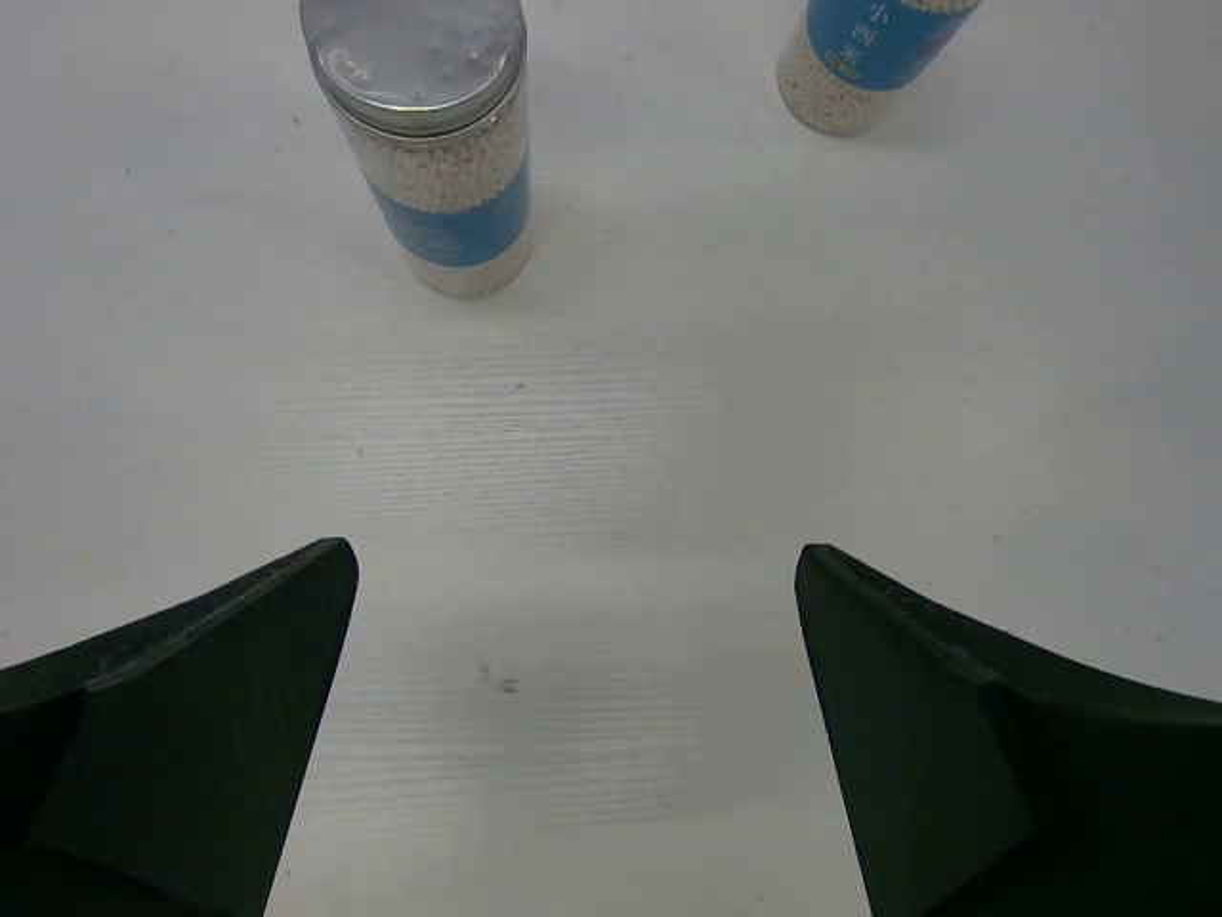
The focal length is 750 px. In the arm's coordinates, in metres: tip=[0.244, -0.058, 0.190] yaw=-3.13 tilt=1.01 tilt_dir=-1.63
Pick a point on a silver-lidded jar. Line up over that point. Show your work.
Silver-lidded jar: pixel (422, 77)
Spot straight below the gripper: (545, 561)
Error right in the image: about -0.038 m
Error up in the image: about 0.119 m
Image right, in the arm's axes = (cos(yaw), sin(yaw)) = (cos(-3.13), sin(-3.13)) = (-1.000, -0.012)
Image up, in the arm's axes = (-sin(yaw), cos(yaw)) = (0.012, -1.000)
Move = error right * image right + error up * image up = -0.038 * (-1.000, -0.012) + 0.119 * (0.012, -1.000) = (0.039, -0.119) m
Goal = tip + move = (0.244, -0.058) + (0.039, -0.119) = (0.283, -0.177) m
Length of the move = sqrt(0.039^2 + (-0.119)^2) = 0.125 m
Lined up already (within 0.02 m)? 0.125 >= 0.02, so no
